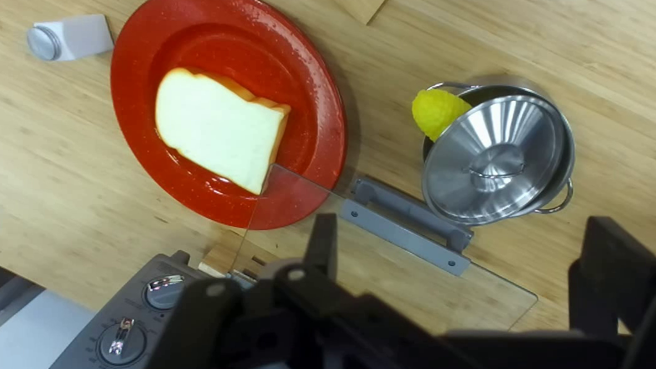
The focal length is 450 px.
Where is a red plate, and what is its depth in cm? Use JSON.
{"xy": [318, 106], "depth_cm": 43.6}
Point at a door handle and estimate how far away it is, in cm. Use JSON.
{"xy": [404, 229], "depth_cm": 42.1}
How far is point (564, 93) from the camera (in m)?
0.397
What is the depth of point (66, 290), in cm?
69.4
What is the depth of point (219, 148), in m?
0.473
